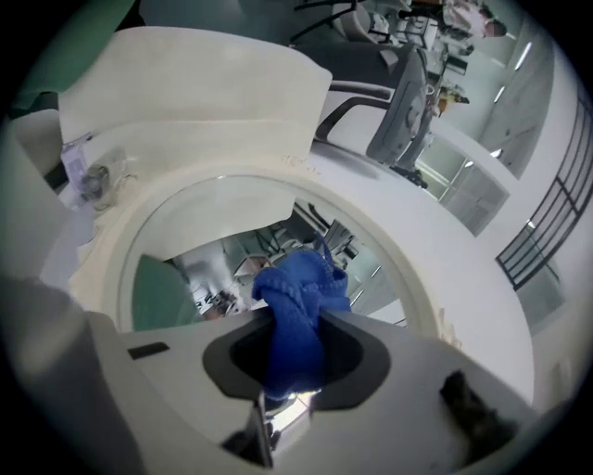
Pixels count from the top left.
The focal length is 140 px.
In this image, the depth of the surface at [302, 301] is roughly 9.3cm.
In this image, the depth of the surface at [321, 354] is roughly 7.8cm.
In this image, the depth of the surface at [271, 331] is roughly 8.2cm.
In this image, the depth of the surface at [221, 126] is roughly 31.4cm.
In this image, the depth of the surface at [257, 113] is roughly 40.1cm.
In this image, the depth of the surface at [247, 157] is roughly 43.5cm.
